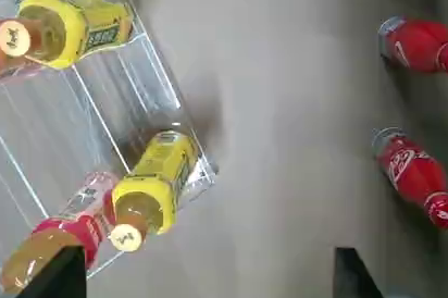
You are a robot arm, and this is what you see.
Q1. Along the gripper's pointing direction, would the bottle at (147,197) lie beyond a 50 centimetres advance? (yes/no)
A1. No.

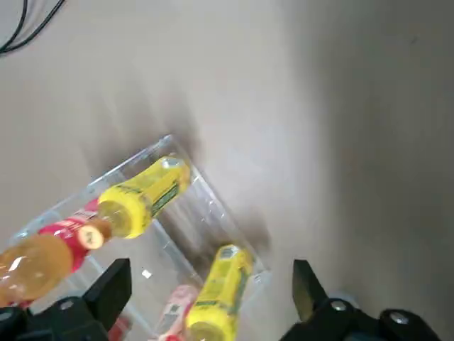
Q2. Along the gripper's pointing direction, would the bottle at (33,266) lie beyond a 20 centimetres advance? (yes/no)
A2. No.

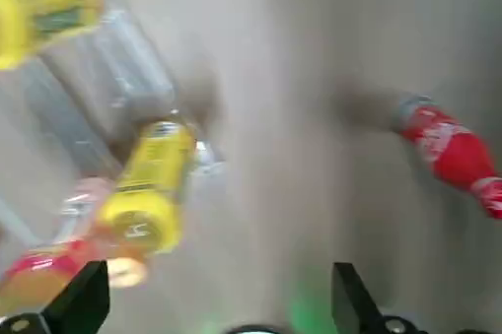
Q3. Along the gripper's pointing direction, would the bottle at (457,156) lie beyond a 8 centimetres advance? (yes/no)
A3. Yes.

